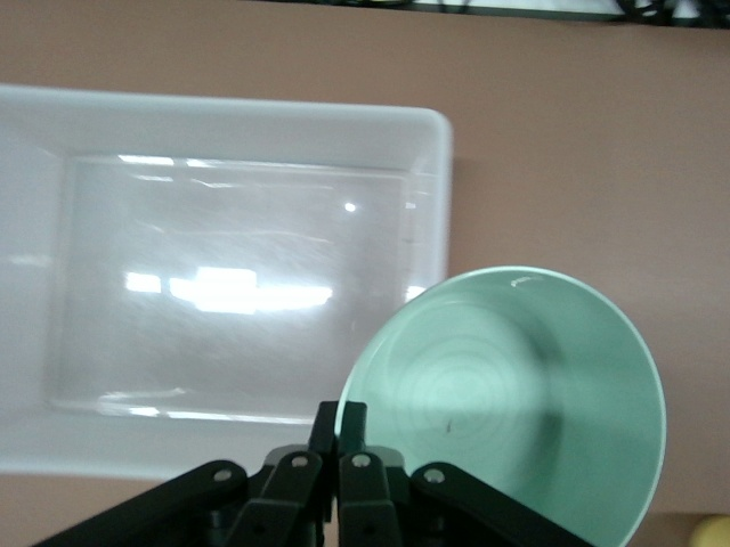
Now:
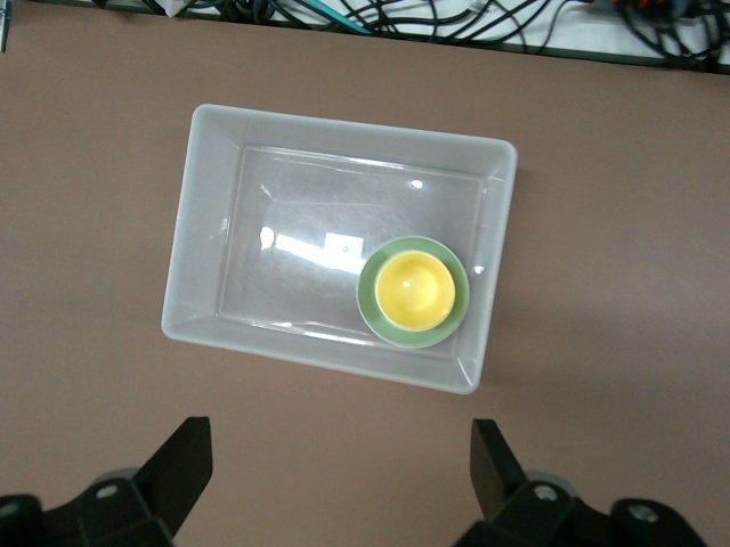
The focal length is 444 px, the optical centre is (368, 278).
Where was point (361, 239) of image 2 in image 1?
[250, 273]
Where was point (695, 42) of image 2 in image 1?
out of view
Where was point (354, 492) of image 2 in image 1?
out of view
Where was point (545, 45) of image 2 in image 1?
[467, 4]
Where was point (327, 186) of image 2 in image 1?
[196, 203]
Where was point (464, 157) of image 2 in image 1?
[377, 144]
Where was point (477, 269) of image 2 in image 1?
[413, 296]
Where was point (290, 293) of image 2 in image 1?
[155, 360]
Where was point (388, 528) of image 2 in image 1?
out of view
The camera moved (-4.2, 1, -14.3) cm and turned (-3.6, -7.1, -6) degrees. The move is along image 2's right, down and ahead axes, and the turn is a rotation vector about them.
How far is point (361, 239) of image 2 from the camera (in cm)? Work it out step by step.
Match in image 1: (250, 273)
Lens distortion: small
Corrected for the turn = (250, 273) rotated by (3.6, 7.1, 6) degrees = (310, 236)
Disparity in x = 310 - 361 = -51 px
Pixels from centre = 310 - 368 = -58 px
Depth = (focal length · move right - pixels from centre · move ahead) / disparity = (444 · (-4.2) - (-58) · (-14.3)) / (-51) = (-1864.8 - 829.4) / (-51) = -2694.2 / (-51) = 52.8 cm
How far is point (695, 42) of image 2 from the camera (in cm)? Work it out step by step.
Match in image 1: out of view, so can't triangulate
Depth ≈ 48.3 cm
